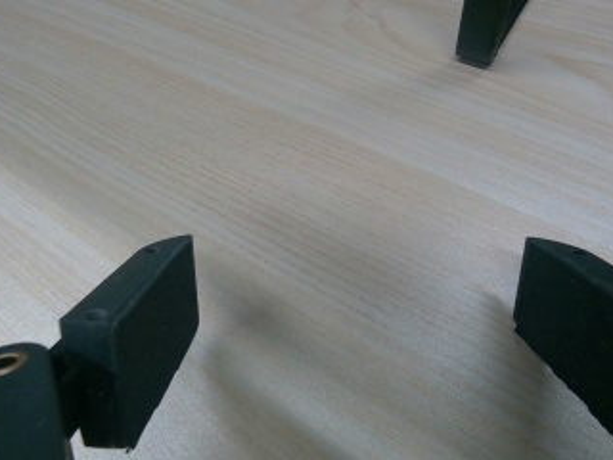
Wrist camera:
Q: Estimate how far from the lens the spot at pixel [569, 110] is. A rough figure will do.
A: 16 centimeters.
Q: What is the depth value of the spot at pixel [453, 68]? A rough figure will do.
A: 18 centimeters.
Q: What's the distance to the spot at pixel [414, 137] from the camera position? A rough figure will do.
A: 16 centimeters.
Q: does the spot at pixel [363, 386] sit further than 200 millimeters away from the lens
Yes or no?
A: No.
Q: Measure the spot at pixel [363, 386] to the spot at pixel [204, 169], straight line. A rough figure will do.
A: 10 centimeters.
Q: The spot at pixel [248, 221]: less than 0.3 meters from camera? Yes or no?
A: Yes.
